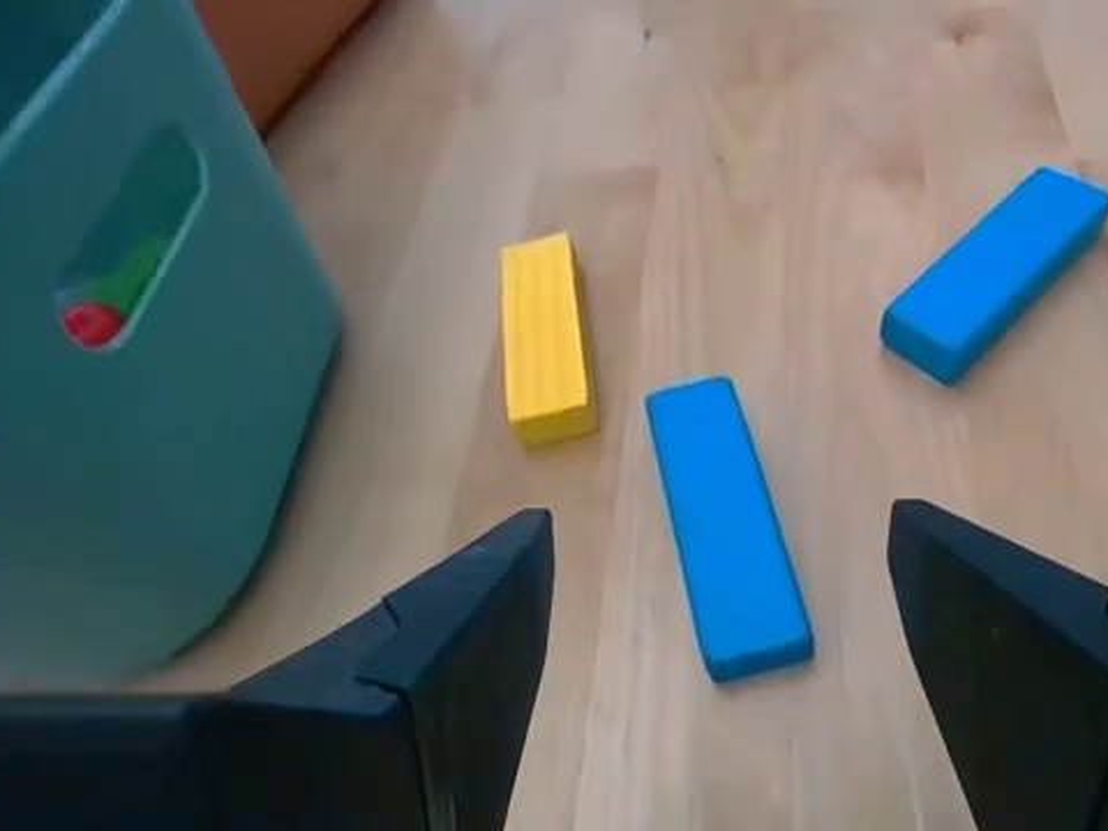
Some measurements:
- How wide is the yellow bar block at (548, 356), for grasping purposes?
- 2.5 cm
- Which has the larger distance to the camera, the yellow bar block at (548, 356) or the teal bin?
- the yellow bar block
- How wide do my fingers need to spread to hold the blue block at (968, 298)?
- 2.6 cm
